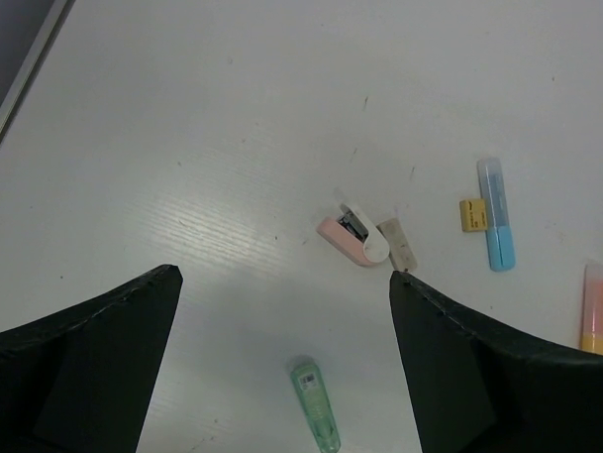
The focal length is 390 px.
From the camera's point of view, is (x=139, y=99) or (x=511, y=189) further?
(x=511, y=189)

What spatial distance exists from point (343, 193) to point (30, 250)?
291mm

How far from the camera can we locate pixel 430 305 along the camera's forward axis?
10.4cm

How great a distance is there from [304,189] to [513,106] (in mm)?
254

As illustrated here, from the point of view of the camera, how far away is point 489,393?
0.235 ft

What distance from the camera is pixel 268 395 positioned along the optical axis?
35.7 centimetres

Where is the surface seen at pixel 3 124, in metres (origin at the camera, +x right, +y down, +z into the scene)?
(-0.273, -0.093, 0.352)

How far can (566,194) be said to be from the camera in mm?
427

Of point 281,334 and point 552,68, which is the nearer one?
point 281,334

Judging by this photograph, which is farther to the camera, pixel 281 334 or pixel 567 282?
pixel 567 282

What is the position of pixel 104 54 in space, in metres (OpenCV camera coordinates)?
(-0.188, -0.164, 0.368)

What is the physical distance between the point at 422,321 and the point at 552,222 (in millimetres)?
392

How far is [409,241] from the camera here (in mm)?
394

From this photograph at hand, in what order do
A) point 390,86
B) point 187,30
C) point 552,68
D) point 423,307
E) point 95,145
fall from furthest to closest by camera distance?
point 552,68 > point 390,86 > point 187,30 > point 95,145 > point 423,307

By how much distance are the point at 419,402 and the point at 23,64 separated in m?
0.447

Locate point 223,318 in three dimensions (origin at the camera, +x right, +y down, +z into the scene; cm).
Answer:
(-7.2, 8.5, 35.8)

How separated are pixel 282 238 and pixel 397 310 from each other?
0.244m

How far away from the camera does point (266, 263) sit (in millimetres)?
370

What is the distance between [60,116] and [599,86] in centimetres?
57.6

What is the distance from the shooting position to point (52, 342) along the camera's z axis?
2.98 inches

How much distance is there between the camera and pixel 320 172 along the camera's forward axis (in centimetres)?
38.7

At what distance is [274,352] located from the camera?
1.187 feet

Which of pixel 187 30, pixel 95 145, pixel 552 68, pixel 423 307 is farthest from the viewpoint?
pixel 552 68
